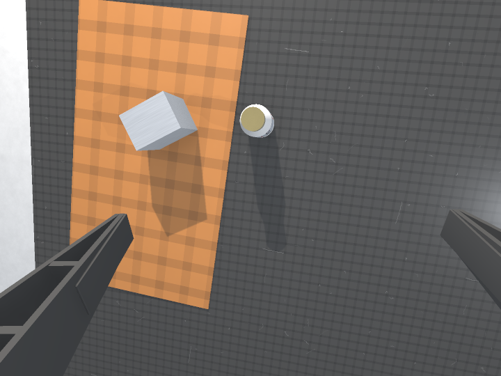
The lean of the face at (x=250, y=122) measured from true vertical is 90°.
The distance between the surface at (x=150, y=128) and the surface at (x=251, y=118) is 14.5 centimeters.
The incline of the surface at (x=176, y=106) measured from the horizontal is 90°.
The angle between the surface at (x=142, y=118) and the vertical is 90°.
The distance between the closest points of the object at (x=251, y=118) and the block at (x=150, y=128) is 8.0 centimeters.
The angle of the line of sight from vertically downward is 12°.
